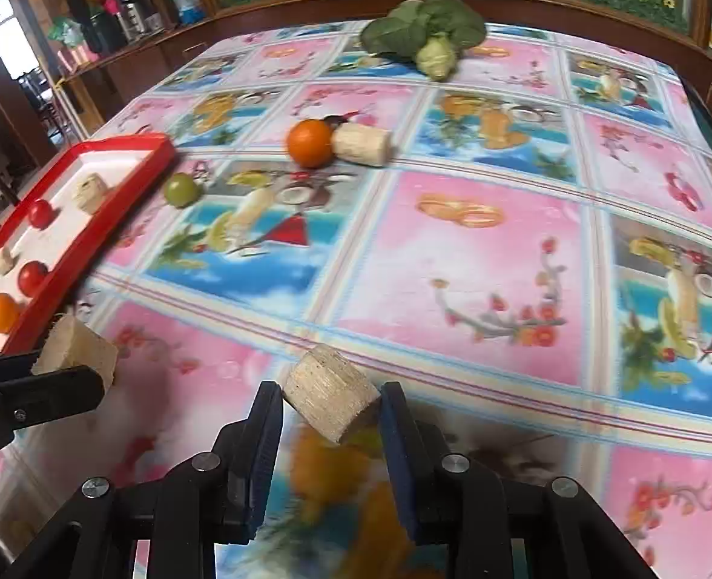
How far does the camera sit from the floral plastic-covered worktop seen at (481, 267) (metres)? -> 0.187 m from the camera.
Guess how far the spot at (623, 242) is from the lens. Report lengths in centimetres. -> 18.3 cm, roughly.
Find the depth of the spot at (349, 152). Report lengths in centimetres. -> About 23.9 cm from the camera.
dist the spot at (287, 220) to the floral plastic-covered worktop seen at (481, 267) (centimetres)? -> Looks like 11.9 cm.
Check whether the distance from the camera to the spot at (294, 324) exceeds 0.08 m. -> Yep.
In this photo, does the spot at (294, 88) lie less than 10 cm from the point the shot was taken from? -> Nope.
